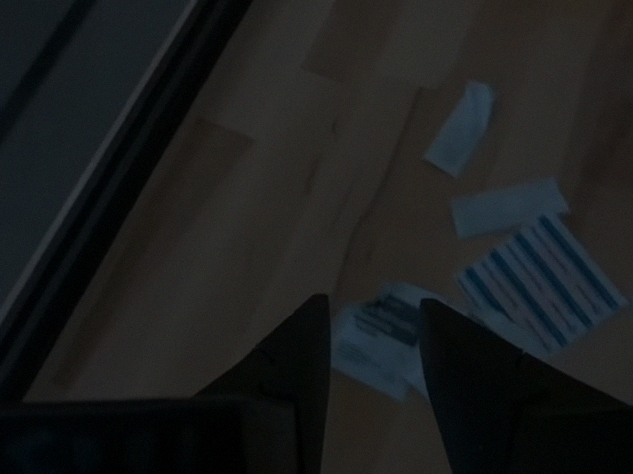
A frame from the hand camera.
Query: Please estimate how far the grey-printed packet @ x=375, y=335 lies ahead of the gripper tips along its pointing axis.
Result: 91 mm
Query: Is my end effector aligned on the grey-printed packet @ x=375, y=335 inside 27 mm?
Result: no
